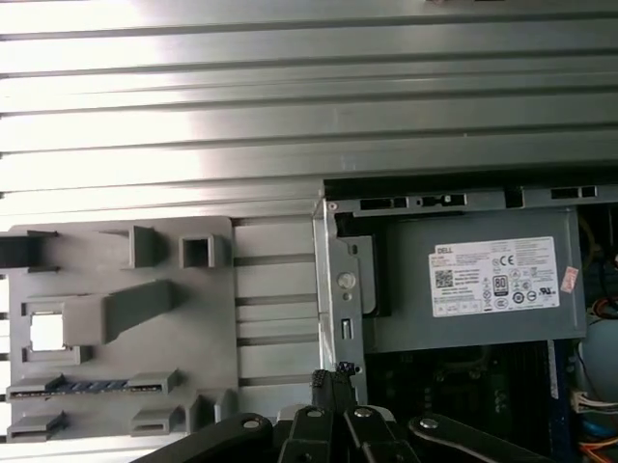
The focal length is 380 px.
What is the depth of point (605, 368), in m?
0.38
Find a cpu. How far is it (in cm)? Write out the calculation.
Pixel: (45, 331)
Edges: (47, 314), (47, 350)
Apparent size = 350 − 314 = 36 px
True size ≈ 3.4 cm
Distance = focal length × true size / apparent size = 380 × 3.4 / 36 = 35.9 cm
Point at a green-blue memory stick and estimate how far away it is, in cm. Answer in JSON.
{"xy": [83, 385], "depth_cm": 35.8}
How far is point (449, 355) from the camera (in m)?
0.37
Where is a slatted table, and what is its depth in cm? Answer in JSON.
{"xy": [290, 96], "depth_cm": 38.9}
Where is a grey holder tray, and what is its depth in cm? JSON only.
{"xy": [192, 319], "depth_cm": 37.3}
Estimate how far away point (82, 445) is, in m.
0.37
